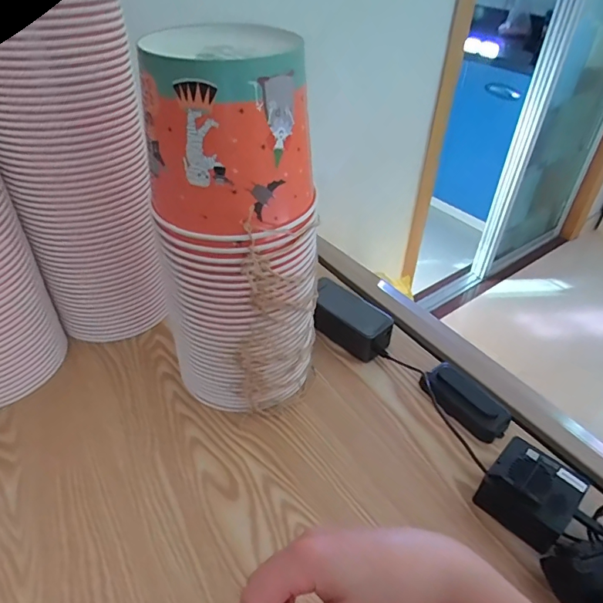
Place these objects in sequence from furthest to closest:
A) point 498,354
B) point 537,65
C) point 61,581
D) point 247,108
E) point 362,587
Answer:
point 498,354, point 537,65, point 61,581, point 247,108, point 362,587

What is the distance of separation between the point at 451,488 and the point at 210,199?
37.4 centimetres

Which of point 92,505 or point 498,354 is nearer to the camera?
point 92,505

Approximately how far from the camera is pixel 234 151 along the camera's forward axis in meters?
0.355

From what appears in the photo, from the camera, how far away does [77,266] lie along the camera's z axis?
0.571m

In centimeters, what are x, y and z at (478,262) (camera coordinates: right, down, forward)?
(74.6, -16.4, 196.2)

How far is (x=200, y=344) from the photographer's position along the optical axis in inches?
20.16

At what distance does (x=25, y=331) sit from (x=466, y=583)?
1.651 ft

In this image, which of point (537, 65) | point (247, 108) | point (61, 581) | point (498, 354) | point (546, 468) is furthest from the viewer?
point (498, 354)

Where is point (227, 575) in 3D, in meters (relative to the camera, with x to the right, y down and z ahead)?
(-0.066, 0.244, 0.414)

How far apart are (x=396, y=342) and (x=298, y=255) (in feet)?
0.863

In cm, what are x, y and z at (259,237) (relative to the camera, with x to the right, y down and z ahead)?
(-3.5, -5.4, 39.0)

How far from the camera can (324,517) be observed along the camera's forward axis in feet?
1.490

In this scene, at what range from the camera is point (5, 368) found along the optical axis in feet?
1.733

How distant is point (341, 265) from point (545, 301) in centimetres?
155.1

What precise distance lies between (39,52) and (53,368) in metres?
0.352

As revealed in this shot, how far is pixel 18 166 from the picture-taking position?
19.15 inches

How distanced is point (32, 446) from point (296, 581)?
37.4 centimetres

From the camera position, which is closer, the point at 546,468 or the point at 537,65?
the point at 546,468

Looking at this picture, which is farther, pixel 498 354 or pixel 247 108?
pixel 498 354

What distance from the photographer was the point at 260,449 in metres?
0.508

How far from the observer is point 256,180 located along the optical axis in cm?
37.2

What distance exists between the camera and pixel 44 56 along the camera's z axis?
1.484 ft
